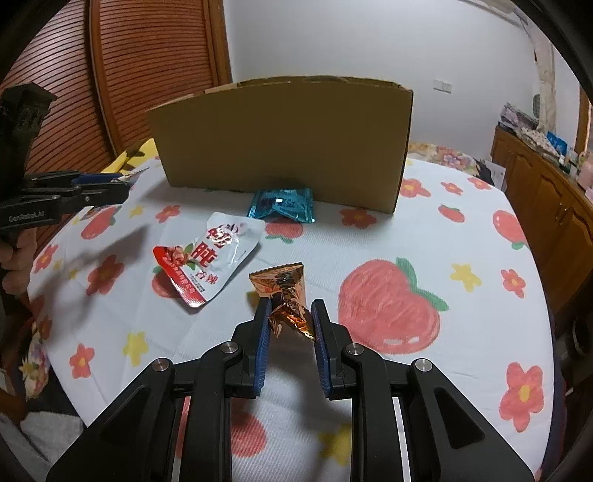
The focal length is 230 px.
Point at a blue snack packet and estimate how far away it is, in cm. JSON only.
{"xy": [291, 203], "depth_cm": 21.0}
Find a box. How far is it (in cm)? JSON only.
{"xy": [334, 136], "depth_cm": 17.6}
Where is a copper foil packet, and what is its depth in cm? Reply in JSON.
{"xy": [281, 283], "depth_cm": 12.5}
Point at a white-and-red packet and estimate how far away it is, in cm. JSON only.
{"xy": [200, 268], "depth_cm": 16.9}
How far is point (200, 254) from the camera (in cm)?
17.1
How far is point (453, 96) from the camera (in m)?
1.239
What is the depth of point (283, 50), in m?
1.465
